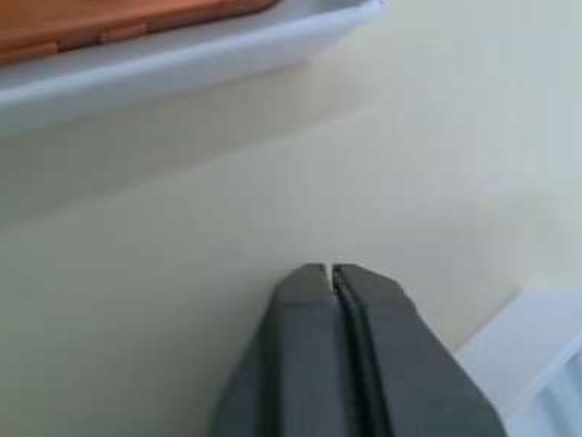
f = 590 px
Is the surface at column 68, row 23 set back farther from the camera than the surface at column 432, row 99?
No.
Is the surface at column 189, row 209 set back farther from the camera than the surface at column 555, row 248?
No.
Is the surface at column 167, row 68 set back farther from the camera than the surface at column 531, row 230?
No.
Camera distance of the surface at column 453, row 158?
5.1 in.
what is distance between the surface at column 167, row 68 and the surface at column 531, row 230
3.6 in.
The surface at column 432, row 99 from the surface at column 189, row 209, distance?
2.4 in.
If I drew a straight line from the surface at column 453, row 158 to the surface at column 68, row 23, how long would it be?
3.3 in.
